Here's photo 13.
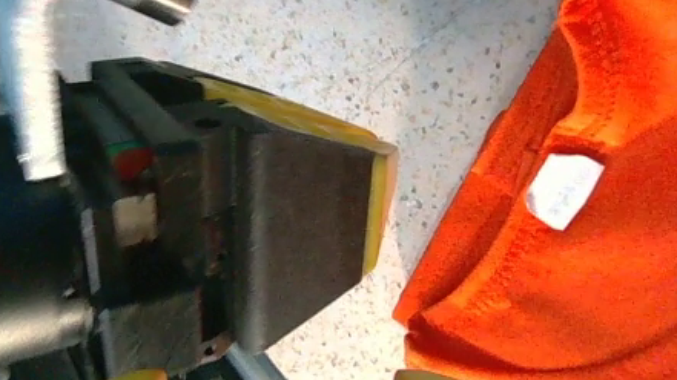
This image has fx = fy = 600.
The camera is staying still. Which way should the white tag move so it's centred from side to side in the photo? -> Left.
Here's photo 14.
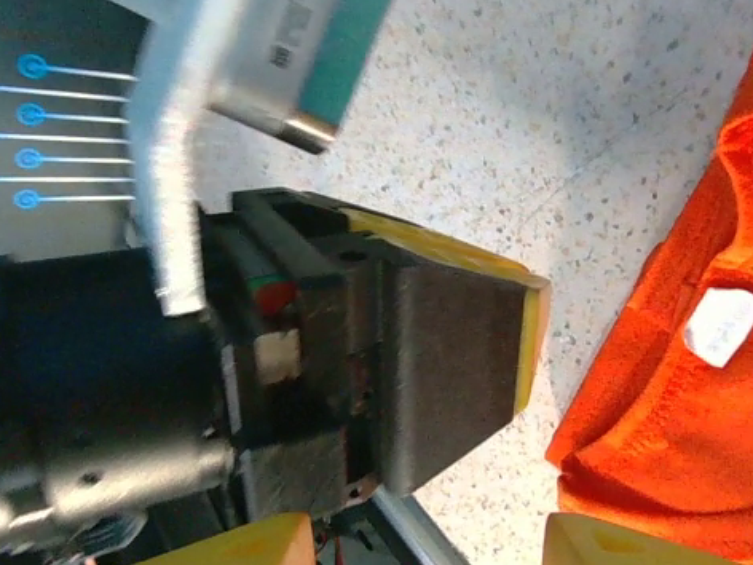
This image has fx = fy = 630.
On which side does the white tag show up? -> Right.
